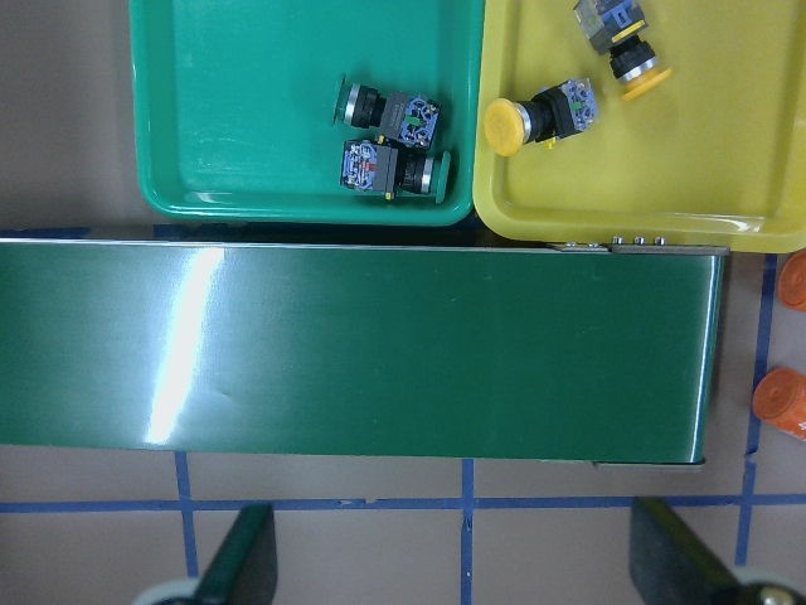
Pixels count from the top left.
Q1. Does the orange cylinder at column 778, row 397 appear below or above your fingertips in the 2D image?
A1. above

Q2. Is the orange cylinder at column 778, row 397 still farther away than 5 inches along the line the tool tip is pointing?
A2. yes

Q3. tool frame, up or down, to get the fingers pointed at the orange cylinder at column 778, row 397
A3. down

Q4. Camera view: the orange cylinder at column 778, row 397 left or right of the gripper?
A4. right

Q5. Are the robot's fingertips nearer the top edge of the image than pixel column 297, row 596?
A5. yes

